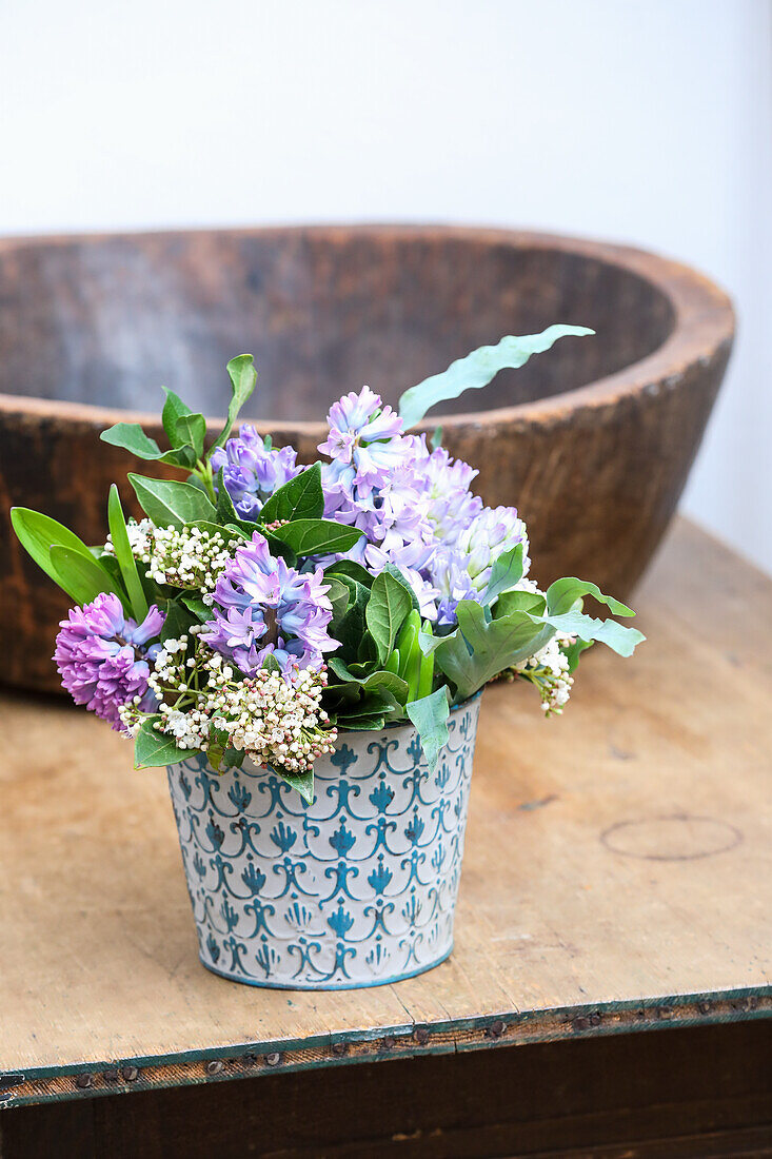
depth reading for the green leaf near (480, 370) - 914mm
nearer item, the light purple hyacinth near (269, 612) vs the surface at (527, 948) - The light purple hyacinth near (269, 612)
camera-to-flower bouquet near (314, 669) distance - 835mm
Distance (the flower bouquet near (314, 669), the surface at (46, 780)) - 382mm
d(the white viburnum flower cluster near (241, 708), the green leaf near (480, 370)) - 195mm
